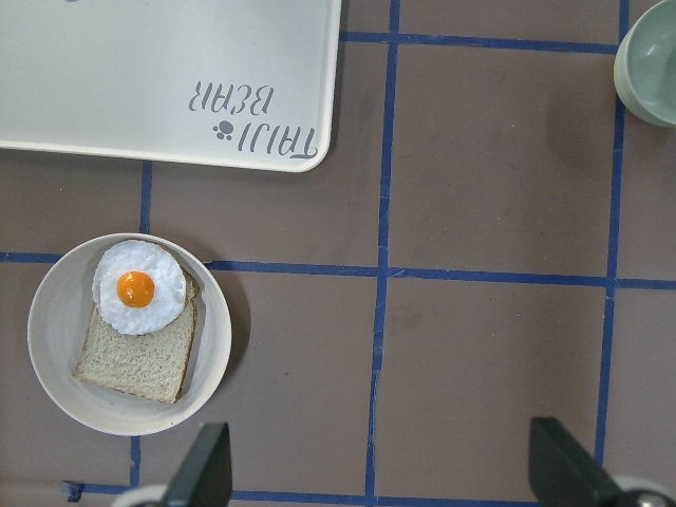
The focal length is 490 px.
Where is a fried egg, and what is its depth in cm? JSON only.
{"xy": [139, 279], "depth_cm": 47.2}
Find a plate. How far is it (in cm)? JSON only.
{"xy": [61, 306], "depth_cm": 49.2}
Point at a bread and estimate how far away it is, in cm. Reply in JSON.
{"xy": [144, 364], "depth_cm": 48.8}
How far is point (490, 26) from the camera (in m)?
0.500
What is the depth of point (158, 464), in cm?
51.0
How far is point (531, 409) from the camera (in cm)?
51.1
